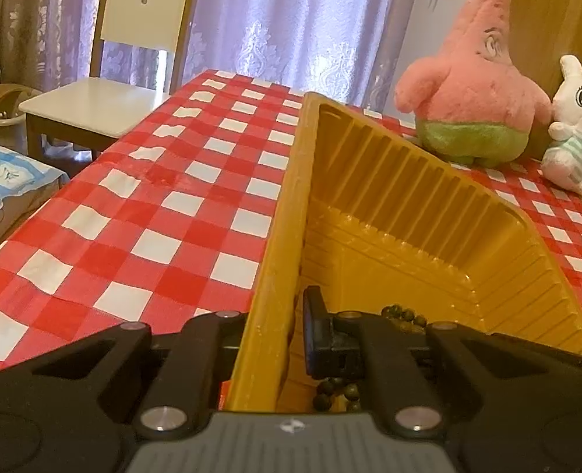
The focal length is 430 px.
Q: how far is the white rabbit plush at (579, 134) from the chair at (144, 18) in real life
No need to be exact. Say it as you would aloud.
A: One hundred thirty-three centimetres.
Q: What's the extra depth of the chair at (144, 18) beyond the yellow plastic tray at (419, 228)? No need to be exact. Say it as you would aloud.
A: Ninety-five centimetres.
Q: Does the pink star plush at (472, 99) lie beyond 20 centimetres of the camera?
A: Yes.
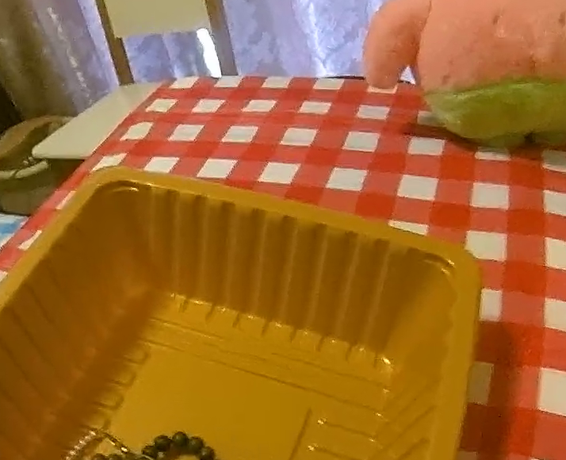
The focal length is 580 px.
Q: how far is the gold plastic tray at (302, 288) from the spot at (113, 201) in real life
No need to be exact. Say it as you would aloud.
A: Eleven centimetres.
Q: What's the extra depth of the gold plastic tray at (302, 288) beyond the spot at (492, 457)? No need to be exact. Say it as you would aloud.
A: Six centimetres.
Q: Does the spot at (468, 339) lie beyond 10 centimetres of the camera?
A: Yes.
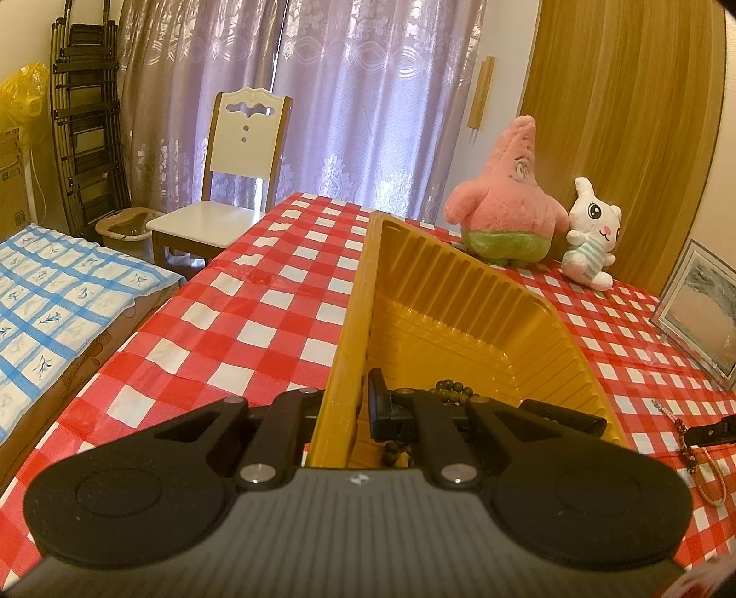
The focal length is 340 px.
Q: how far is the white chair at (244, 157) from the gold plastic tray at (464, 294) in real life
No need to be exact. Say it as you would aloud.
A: One hundred thirty-two centimetres.
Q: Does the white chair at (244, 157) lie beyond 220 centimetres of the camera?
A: No.
